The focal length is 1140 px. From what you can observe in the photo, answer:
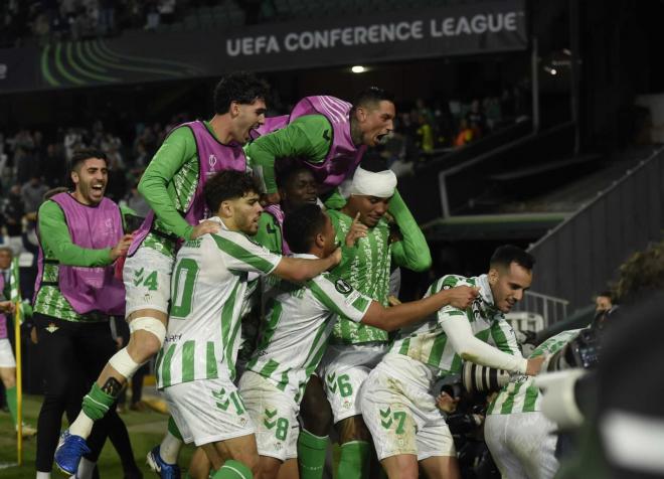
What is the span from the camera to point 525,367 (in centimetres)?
497

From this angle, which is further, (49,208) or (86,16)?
(86,16)

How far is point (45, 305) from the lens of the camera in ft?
20.6

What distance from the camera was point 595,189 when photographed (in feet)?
59.3

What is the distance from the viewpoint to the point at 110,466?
768cm

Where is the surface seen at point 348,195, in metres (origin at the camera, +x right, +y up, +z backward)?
(0.09, 0.23, -6.04)

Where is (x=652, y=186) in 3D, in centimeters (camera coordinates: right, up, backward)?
(446, 74, -1588)

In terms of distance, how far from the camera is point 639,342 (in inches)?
56.4

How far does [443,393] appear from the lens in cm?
632

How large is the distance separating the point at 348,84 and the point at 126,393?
13834mm

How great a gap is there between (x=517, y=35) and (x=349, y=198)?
1314cm

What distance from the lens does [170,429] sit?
18.6 feet

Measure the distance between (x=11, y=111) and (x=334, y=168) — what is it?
945 inches

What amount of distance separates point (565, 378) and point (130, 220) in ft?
17.4

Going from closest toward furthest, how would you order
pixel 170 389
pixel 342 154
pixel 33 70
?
1. pixel 170 389
2. pixel 342 154
3. pixel 33 70

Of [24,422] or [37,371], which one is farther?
[37,371]

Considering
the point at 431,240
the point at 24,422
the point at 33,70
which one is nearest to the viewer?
the point at 24,422

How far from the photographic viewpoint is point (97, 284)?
20.7ft

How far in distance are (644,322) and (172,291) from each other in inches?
150

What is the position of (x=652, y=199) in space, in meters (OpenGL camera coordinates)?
(4.46, 0.55, -15.88)

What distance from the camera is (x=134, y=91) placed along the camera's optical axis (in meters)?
26.5

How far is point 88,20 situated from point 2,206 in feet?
15.2

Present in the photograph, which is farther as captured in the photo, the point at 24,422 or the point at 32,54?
the point at 32,54
